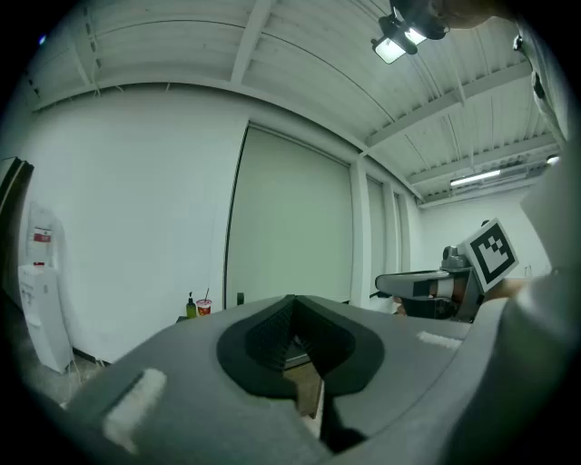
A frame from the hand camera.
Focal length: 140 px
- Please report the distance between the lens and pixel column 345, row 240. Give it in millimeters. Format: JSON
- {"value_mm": 1628}
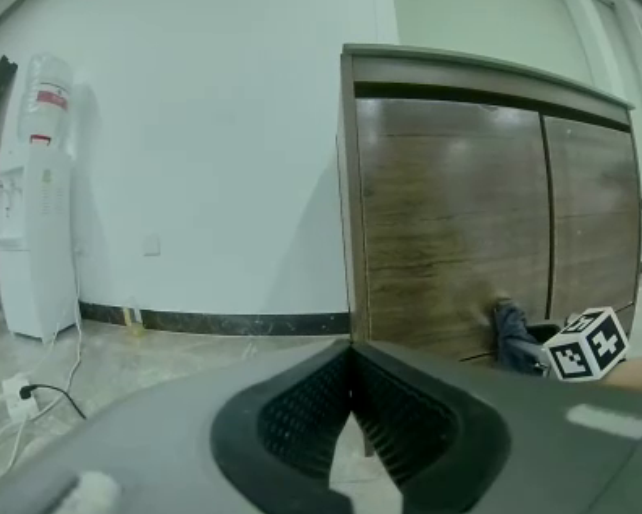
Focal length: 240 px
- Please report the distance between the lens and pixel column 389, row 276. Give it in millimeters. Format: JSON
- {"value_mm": 359}
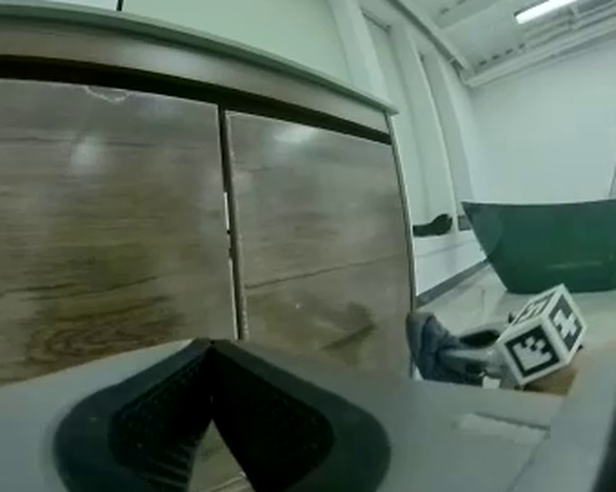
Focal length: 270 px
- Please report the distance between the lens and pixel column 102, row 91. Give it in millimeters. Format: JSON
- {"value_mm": 174}
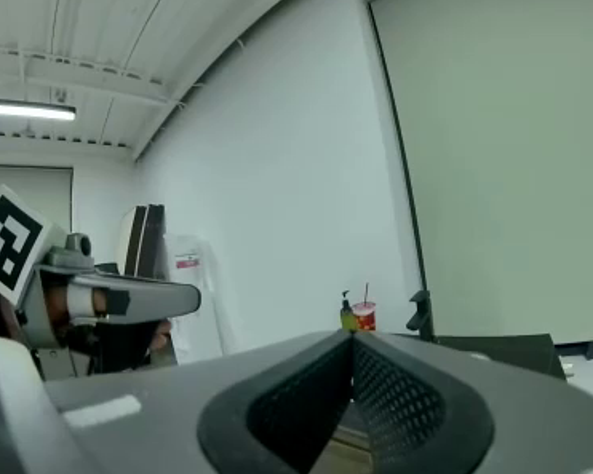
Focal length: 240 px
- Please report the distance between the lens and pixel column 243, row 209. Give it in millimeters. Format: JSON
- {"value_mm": 1534}
